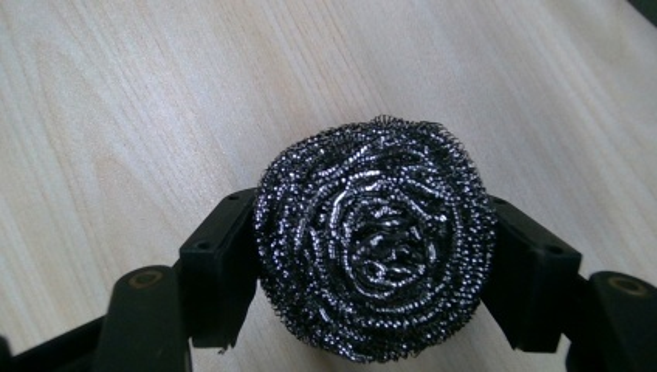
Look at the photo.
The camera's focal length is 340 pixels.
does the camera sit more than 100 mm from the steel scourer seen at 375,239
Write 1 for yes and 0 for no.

0

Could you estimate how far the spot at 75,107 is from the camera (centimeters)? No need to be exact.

Somewhere near 11 cm.

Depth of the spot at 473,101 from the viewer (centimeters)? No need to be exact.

Its depth is about 11 cm.

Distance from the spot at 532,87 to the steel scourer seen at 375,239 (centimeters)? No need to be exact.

roughly 8 cm

